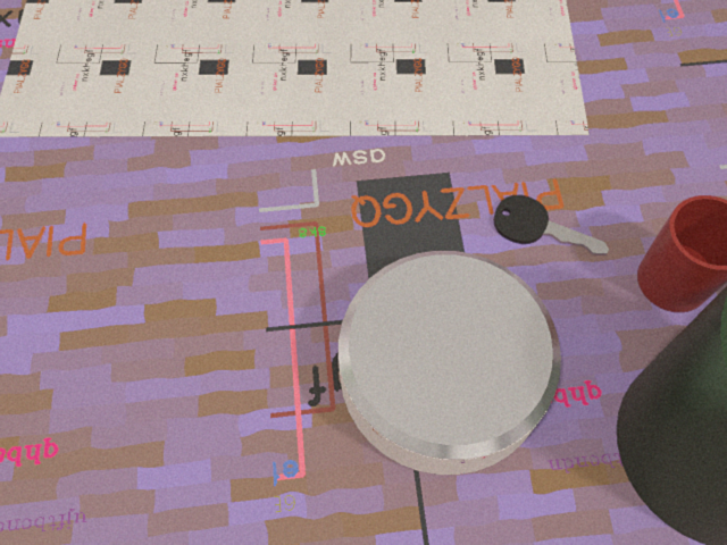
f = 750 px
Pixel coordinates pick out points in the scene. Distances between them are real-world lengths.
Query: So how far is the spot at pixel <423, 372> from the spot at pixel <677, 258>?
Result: 112 mm
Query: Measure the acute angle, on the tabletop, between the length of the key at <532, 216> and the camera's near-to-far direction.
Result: 74 deg
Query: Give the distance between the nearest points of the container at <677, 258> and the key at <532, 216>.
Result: 15 mm
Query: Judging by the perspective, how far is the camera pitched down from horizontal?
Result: 63 deg
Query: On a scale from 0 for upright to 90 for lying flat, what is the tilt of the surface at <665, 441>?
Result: 0 deg
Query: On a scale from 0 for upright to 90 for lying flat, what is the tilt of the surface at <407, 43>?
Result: 90 deg
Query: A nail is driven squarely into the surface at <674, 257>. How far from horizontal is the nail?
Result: 1 deg
